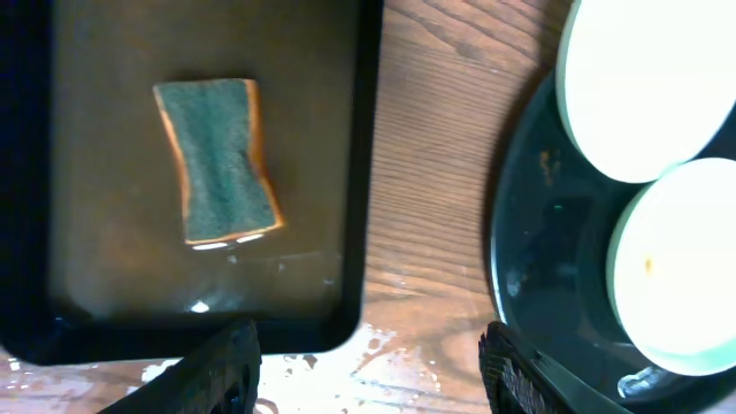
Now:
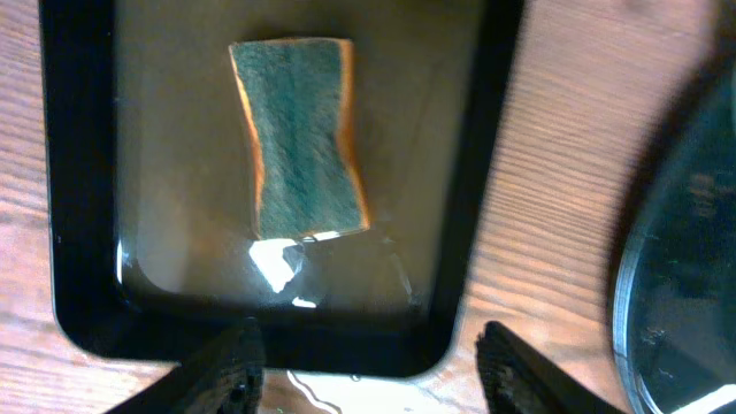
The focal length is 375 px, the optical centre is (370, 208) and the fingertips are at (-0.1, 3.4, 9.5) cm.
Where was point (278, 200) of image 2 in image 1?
[203, 207]
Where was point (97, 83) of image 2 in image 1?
[32, 119]
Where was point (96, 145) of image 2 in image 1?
[30, 171]
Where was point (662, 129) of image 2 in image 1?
[501, 137]
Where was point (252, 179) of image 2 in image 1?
[179, 192]
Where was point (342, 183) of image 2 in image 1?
[255, 189]
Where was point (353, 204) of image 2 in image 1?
[266, 206]
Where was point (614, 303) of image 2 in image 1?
[491, 275]
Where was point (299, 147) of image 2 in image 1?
[217, 163]
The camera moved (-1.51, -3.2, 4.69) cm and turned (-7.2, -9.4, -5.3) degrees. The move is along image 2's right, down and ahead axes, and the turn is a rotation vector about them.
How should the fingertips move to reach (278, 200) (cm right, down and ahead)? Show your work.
Same point in image 1: (203, 207)
Lens distortion: small
Corrected for the turn = (203, 207) rotated by (7.2, 9.4, 5.3) degrees = (274, 149)
Shift in y = 149 - 200 = -51 px
Pixels from centre = 149 - 208 = -59 px
Depth = (focal length * move down - pixels from centre * move ahead) / shift = (375 * (-3.2) - (-59) * 4.69) / (-51) = (-1200 - (-276.71)) / (-51) = -923.29 / (-51) = 18.1 cm
Right of the camera = (x - centre x) * depth / focal length = (278 - 370) * 18.1 / 375 = -4.4 cm
Down from the camera = (y - centre y) * depth / focal length = (200 - 208) * 18.1 / 375 = -0.4 cm
From the fingertips = (right, down, depth) - fingertips = (-4.4, -0.4, 18.1) - (-0.1, 3.4, 9.5) = (-4.3, -3.8, 8.6) cm
Between the fingers? no
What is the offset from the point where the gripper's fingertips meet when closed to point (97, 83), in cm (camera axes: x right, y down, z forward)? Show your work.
Same point in image 1: (32, 119)
Lens distortion: small
Corrected for the turn = (32, 119) rotated by (7.2, 9.4, 5.3) degrees = (130, 55)
Shift in x = 130 - 97 = 33 px
Pixels from centre = 130 - 370 = -240 px
Depth = (focal length * move right - pixels from centre * move ahead) / shift = (375 * (-1.51) - (-240) * 4.69) / 33 = (-566.25 - (-1125.6)) / 33 = 559.35 / 33 = 16.9 cm
Right of the camera ≈ -12.6 cm
Down from the camera ≈ -5.7 cm
From the fingertips = (right, down, depth) - fingertips = (-12.6, -5.7, 16.9) - (-0.1, 3.4, 9.5) = (-12.5, -9.1, 7.4) cm
Between the fingers? no
